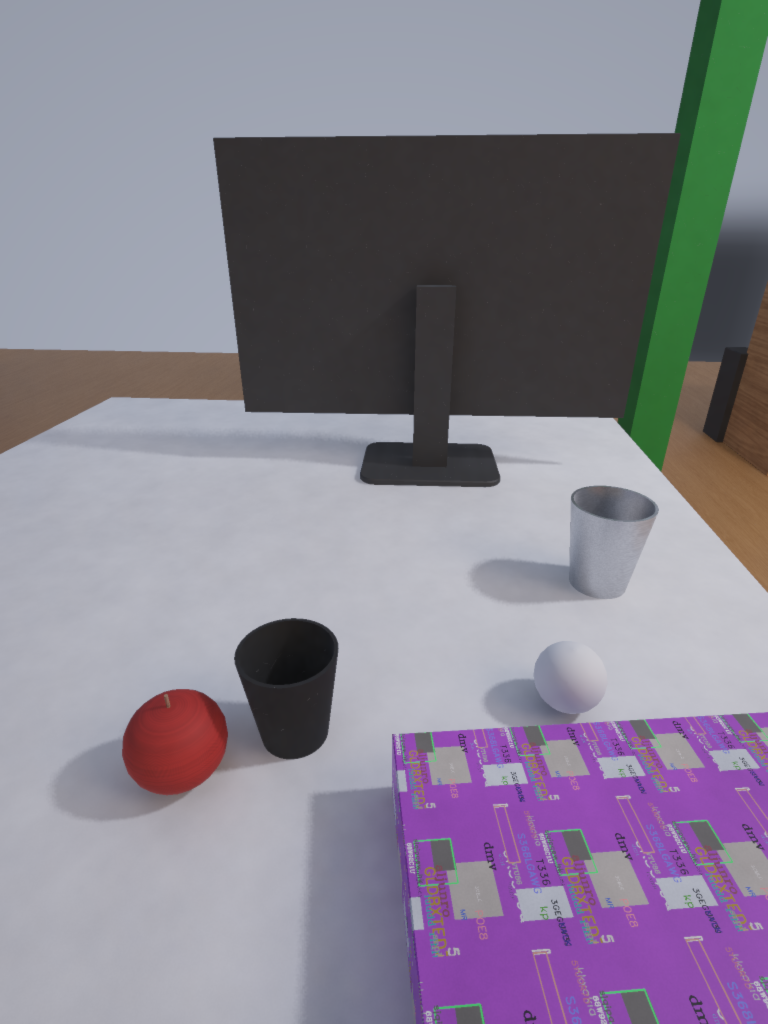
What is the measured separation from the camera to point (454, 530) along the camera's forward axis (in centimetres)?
72.9

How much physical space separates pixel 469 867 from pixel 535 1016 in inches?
2.56

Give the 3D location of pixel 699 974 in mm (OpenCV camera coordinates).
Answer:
(142, 208, 251)

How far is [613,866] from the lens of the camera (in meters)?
0.293

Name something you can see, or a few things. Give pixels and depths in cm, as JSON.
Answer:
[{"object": "cup", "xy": [606, 539], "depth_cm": 55.3}]

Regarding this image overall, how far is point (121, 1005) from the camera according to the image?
28.4cm

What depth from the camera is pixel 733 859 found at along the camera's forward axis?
0.971 feet

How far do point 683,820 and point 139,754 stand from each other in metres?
0.332

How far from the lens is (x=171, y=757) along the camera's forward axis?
35.9cm

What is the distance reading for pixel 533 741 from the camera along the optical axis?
36.4cm

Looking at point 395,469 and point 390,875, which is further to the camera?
point 395,469

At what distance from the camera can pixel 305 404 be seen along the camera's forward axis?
88.8cm

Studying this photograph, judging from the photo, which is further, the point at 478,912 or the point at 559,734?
the point at 559,734

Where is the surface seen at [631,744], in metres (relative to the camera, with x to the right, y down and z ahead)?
(0.161, 0.151, 0.362)

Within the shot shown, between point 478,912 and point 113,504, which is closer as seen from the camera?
point 478,912

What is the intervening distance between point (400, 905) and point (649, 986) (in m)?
0.135

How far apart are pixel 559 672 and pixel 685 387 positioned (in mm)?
3959

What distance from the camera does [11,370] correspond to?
423.9cm
